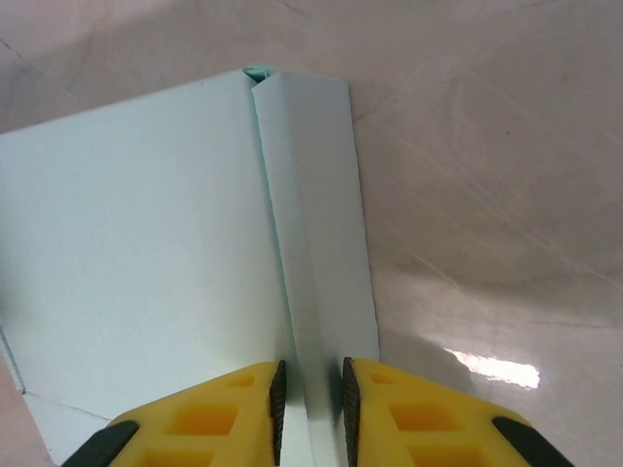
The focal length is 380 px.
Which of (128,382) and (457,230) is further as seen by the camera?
(128,382)

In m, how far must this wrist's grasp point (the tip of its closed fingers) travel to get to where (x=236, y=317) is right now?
0.024

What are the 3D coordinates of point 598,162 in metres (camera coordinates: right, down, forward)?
(0.065, -0.016, 0.084)

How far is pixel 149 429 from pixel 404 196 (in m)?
0.081

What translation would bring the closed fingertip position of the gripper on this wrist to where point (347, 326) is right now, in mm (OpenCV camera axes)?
(9, -11, 8)

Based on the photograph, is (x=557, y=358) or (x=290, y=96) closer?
(x=290, y=96)

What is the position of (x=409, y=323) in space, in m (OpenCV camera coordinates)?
(0.031, 0.027, 0.117)

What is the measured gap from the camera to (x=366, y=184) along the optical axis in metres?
0.110

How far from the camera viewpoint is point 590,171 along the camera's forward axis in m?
0.085

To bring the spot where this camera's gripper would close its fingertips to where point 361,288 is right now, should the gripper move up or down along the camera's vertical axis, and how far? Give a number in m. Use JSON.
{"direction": "up", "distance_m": 0.020}

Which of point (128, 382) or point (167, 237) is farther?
point (128, 382)

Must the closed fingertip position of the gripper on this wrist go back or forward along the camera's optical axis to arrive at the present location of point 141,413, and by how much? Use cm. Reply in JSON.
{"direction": "back", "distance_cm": 2.7}

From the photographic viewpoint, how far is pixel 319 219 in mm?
88

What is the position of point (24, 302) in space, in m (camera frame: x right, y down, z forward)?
(-0.107, 0.025, 0.143)

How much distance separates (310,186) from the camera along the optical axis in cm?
8.4

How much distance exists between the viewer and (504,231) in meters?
0.097

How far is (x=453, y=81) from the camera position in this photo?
0.092 meters

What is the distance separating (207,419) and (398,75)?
0.296ft

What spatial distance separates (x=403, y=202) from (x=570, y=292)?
47 mm

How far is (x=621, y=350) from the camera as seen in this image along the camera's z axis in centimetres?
9.3

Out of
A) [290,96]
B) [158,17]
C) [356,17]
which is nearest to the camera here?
[290,96]

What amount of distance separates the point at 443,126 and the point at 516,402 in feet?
0.265

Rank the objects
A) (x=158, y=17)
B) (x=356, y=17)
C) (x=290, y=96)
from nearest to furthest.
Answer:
(x=290, y=96), (x=356, y=17), (x=158, y=17)

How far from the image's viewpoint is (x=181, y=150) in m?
0.088

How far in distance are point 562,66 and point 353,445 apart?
9.2 centimetres

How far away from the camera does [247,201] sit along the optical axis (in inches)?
3.31

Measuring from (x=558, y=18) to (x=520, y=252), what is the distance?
2.08 inches
